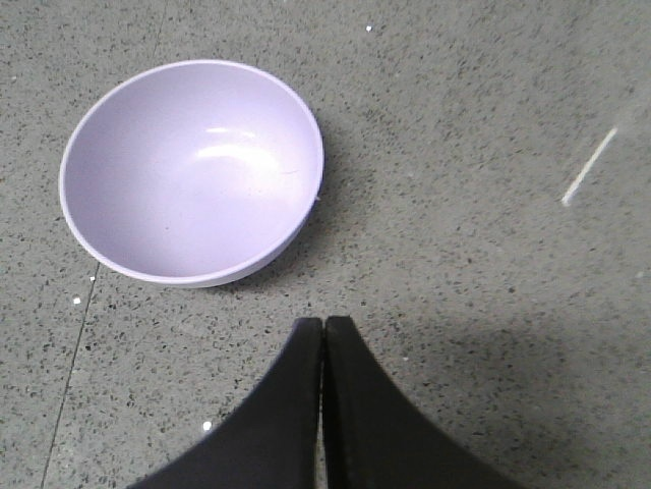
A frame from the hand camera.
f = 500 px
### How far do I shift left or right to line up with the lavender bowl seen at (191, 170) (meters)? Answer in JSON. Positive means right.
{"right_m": -0.081}

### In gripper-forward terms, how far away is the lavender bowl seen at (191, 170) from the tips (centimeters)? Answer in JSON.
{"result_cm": 20.3}

